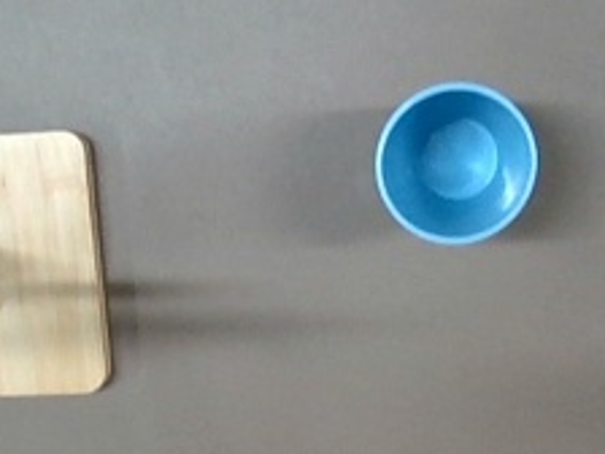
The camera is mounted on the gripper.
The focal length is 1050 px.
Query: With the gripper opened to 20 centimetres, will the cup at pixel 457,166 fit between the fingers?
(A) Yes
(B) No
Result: A
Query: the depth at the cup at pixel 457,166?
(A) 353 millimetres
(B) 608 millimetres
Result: B
